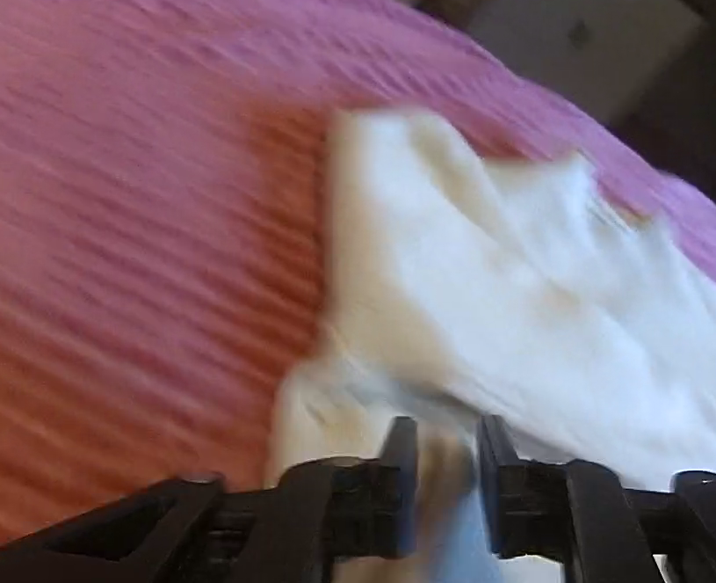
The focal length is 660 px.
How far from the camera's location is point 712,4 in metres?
1.339

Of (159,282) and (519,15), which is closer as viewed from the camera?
(159,282)

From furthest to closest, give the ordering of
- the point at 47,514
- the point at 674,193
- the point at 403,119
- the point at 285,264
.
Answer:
the point at 674,193 > the point at 403,119 > the point at 285,264 > the point at 47,514

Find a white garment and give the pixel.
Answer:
(531,290)

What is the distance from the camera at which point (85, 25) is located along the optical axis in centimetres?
30.3

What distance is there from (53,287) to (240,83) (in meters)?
0.159

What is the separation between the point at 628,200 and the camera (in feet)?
1.476

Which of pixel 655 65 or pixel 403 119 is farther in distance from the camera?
pixel 655 65

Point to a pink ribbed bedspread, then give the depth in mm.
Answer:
(3,176), 238 mm

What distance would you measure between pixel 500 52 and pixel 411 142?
1082mm

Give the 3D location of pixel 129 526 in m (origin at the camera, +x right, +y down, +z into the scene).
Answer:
(-0.033, 0.033, 0.084)

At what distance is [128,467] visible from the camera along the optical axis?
202 millimetres

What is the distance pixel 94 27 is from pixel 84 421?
0.212 metres

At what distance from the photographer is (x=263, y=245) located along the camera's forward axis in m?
0.279

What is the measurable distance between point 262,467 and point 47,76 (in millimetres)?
205

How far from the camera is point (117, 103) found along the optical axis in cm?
28.5

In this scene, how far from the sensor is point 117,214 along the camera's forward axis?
253mm

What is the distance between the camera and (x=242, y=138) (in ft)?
1.012

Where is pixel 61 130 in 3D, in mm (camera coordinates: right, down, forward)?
(-132, -69, 263)
